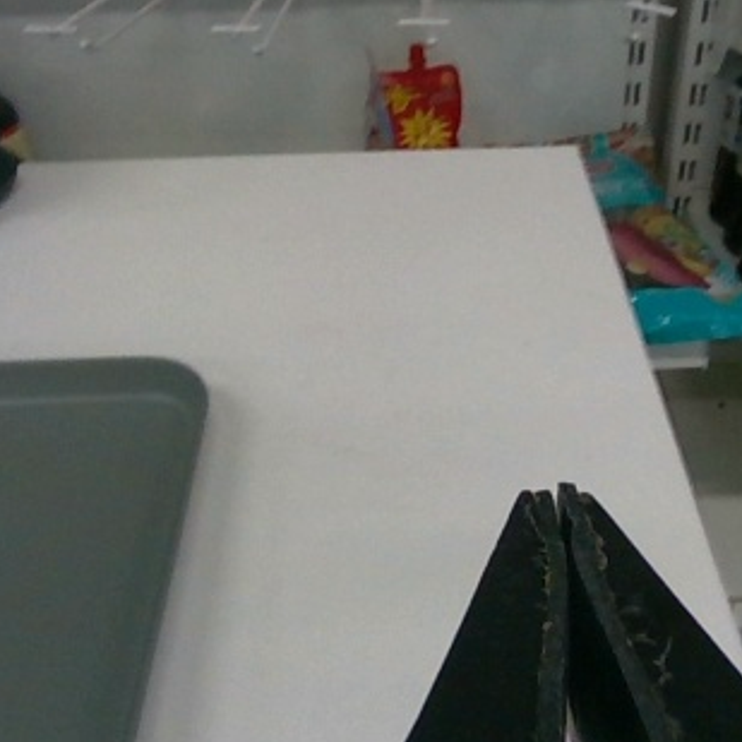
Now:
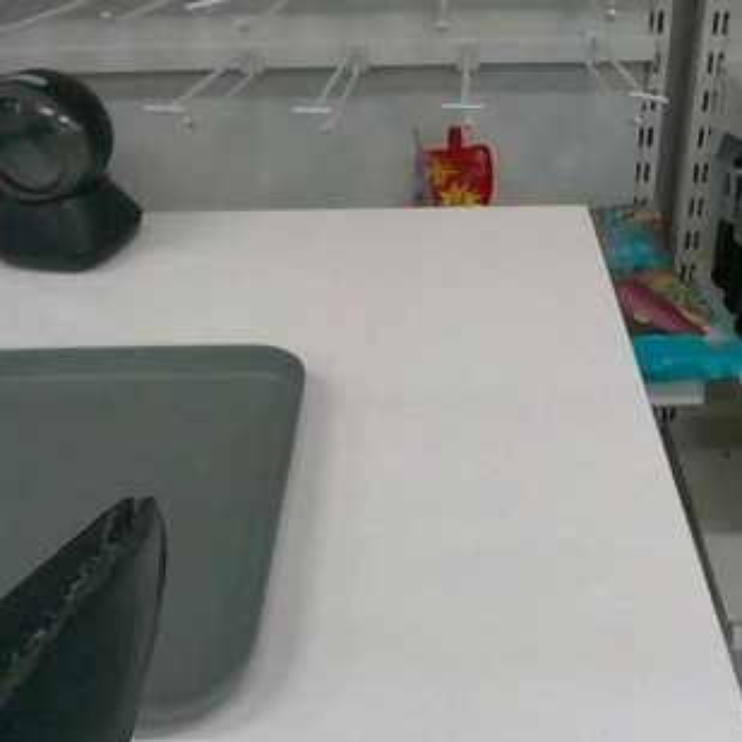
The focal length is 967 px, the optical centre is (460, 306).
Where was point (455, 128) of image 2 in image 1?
[416, 46]
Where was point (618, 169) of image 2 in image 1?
[604, 89]
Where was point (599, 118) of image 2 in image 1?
[582, 31]
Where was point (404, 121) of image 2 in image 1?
[357, 38]
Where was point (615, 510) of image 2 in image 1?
hidden
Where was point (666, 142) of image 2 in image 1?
[659, 58]
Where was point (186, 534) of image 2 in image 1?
[27, 659]
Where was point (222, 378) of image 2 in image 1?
[100, 402]
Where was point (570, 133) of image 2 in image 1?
[550, 49]
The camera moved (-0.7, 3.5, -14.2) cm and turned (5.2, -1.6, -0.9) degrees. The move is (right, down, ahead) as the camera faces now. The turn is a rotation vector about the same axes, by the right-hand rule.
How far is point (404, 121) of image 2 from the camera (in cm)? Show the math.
Same point in image 1: (357, 38)
Lens distortion: small
With the camera's turn undone = (357, 38) rotated by (-5.2, 1.6, 0.9) degrees = (390, 130)
Disparity in x = 390 - 404 = -14 px
Pixels from centre = 390 - 460 = -70 px
Depth = (focal length * move right - pixels from centre * move ahead) / disparity = (967 * (-0.7) - (-70) * (-14.2)) / (-14) = (-676.9 - 994) / (-14) = -1670.9 / (-14) = 119.4 cm
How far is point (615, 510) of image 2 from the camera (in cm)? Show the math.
Same point in image 1: hidden, so can't triangulate
Estimated depth ~ 47.1 cm
